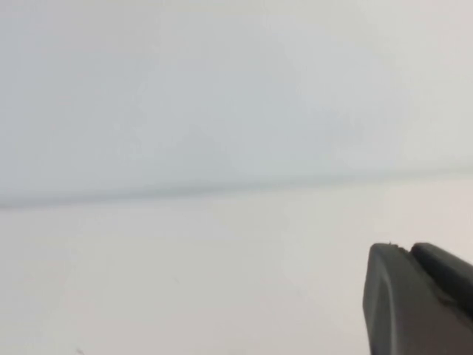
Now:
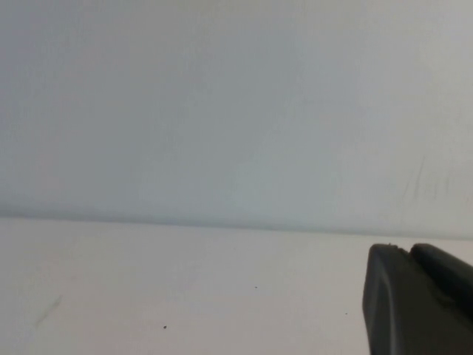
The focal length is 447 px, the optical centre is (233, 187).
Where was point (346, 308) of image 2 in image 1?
[258, 284]
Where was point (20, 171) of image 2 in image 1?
out of view
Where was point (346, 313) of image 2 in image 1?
[258, 291]
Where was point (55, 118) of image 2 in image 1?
out of view
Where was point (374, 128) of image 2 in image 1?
[281, 78]
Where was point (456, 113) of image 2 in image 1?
[365, 55]
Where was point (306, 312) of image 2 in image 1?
[218, 297]
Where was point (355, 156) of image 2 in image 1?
[264, 109]
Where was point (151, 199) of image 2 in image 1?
[40, 176]
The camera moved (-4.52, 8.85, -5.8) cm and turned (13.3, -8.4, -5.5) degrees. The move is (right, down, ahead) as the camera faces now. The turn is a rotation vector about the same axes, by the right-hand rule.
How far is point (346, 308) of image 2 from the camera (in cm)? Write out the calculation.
Same point in image 1: (258, 284)
Lens distortion: small
Corrected for the turn = (258, 284) rotated by (-13.3, 8.4, 5.5) degrees = (314, 409)
Shift in y = 409 - 308 = 101 px
Pixels from centre = 409 - 187 = 222 px
Depth = (focal length * move down - pixels from centre * move ahead) / shift = (447 * 8.85 - 222 * (-5.8)) / 101 = (3955.95 - (-1287.6)) / 101 = 5243.55 / 101 = 51.9 cm
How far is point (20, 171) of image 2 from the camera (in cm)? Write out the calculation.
Same point in image 1: out of view, so can't triangulate
Depth by eye: about 65.8 cm
